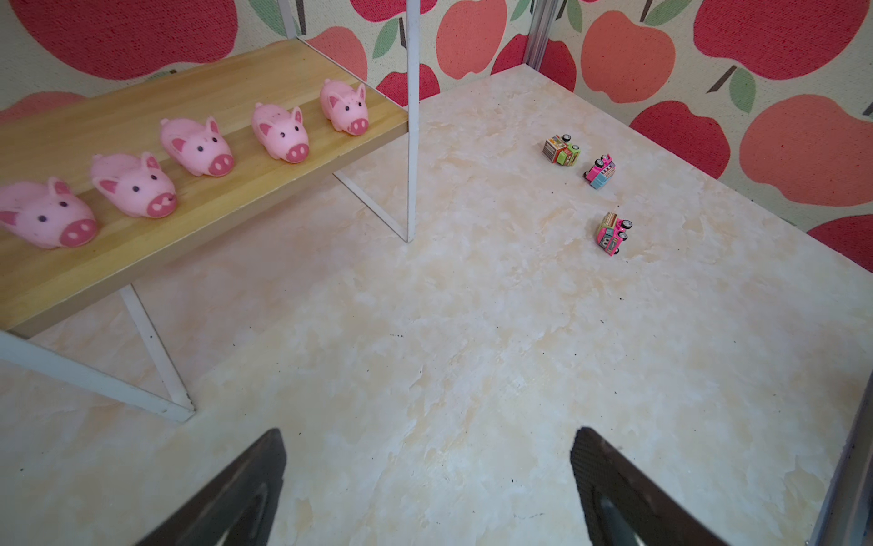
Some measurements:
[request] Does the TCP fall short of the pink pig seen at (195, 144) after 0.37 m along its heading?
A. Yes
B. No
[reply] B
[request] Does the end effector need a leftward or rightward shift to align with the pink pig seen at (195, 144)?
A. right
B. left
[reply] B
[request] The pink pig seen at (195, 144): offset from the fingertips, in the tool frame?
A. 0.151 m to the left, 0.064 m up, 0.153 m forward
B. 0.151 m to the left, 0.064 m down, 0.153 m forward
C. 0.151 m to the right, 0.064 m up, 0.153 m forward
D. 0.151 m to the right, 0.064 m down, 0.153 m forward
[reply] A
